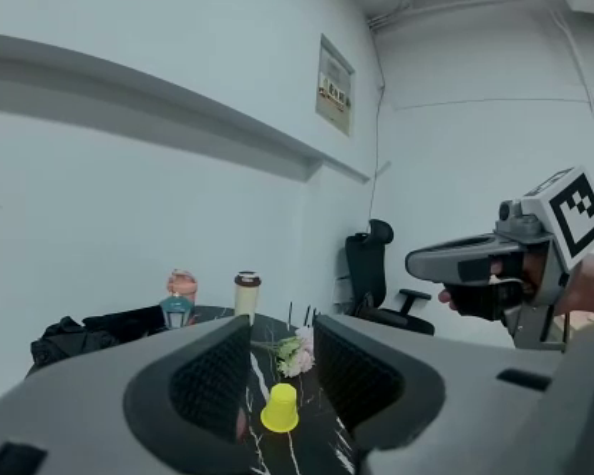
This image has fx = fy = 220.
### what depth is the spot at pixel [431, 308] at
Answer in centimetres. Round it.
Approximately 149 centimetres.

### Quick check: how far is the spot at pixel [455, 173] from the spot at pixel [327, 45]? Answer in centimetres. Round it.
I get 127 centimetres.

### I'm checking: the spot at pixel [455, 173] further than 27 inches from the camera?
yes

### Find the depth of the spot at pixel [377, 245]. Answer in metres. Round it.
Roughly 1.59 metres.

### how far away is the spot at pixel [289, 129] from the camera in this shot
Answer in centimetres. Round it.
About 89 centimetres from the camera.

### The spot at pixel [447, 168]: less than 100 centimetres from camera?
no

